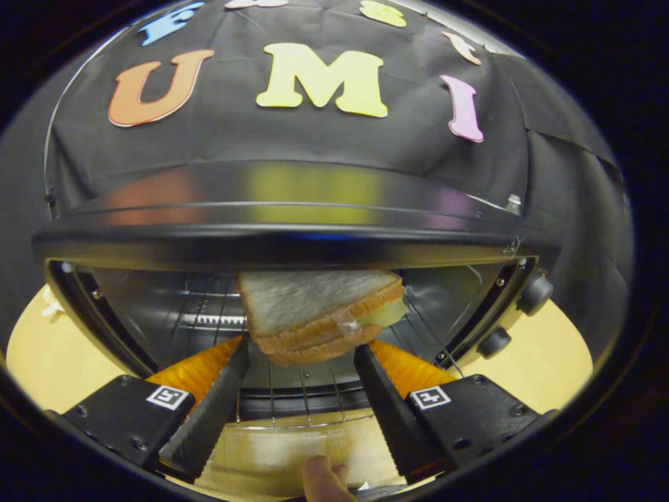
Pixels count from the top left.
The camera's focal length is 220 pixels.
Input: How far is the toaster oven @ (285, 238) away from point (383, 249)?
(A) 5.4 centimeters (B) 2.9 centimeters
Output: B
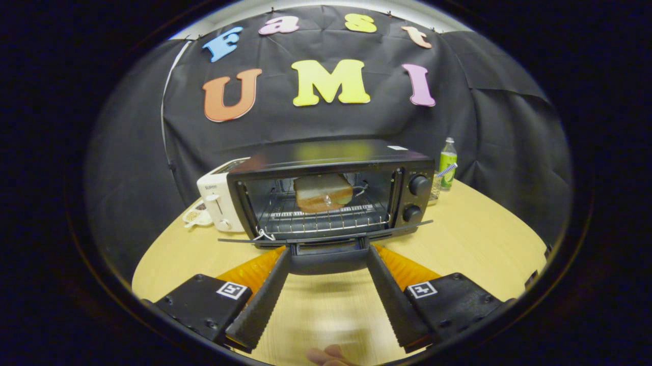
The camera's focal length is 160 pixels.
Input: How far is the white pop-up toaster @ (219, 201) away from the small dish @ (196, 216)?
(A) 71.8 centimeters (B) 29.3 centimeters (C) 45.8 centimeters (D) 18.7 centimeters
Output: D
